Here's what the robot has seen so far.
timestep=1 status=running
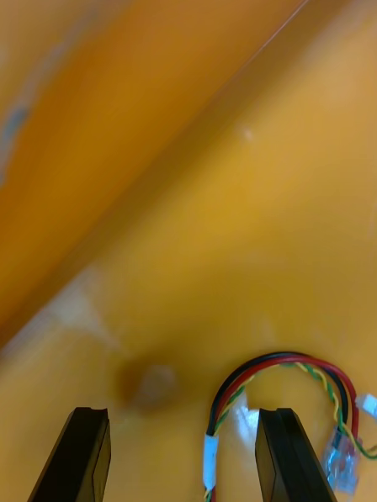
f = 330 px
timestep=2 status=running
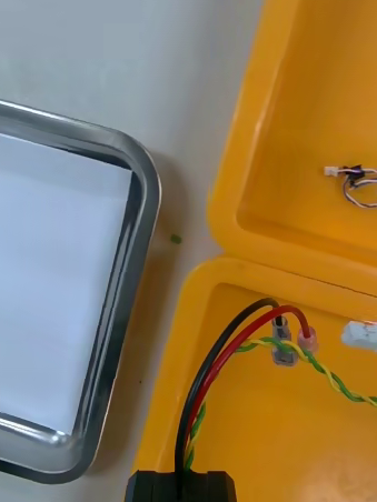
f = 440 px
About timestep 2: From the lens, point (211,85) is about 294 millimetres away.
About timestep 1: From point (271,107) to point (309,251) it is 39 millimetres.
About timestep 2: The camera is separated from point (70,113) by 305 millimetres.
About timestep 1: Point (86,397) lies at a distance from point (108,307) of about 36 millimetres.
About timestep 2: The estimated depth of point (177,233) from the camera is 310 millimetres.
